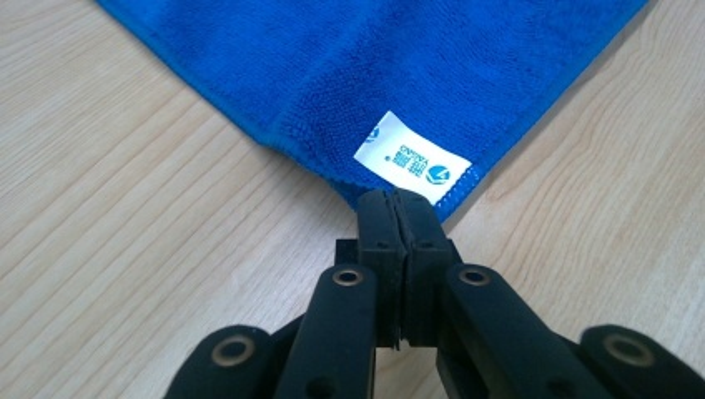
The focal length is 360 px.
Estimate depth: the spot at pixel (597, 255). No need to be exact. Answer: It's about 5in away.
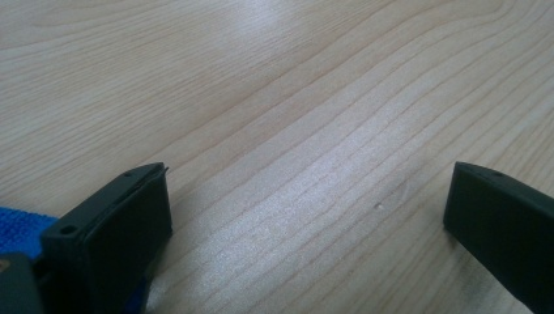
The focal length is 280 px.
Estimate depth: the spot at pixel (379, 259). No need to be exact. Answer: It's about 4in away.
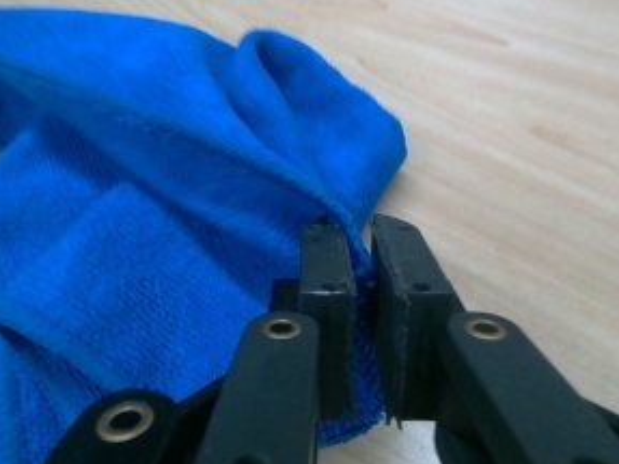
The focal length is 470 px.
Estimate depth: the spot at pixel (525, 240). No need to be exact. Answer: It's about 6in away.
